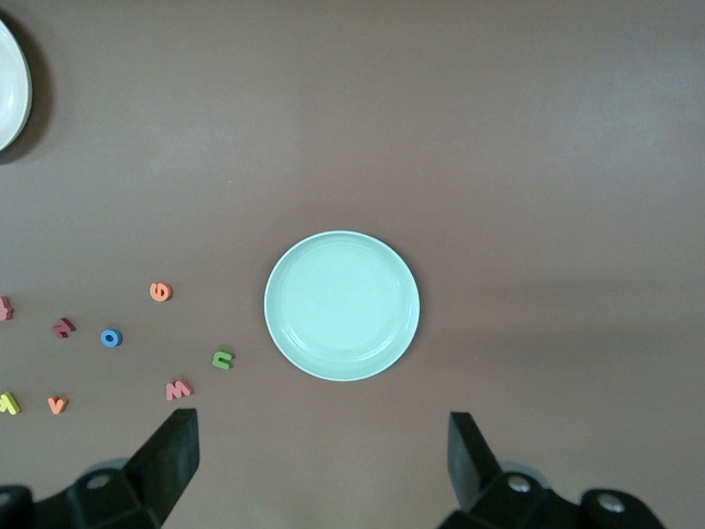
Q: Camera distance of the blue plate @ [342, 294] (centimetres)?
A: From the look of it, the blue plate is 56.2 cm from the camera.
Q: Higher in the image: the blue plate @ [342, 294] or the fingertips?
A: The blue plate @ [342, 294] is higher in the image.
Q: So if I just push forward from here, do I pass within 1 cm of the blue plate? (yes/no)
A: no
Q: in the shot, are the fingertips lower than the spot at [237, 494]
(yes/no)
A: No.
